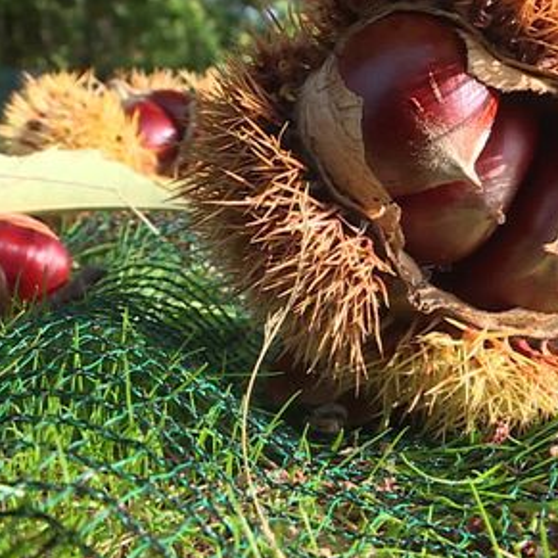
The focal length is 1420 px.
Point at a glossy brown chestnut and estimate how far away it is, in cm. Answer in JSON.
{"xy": [417, 102], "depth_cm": 22.9}
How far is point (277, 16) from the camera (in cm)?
25.6
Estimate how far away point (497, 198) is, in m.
0.233
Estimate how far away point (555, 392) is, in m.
0.238
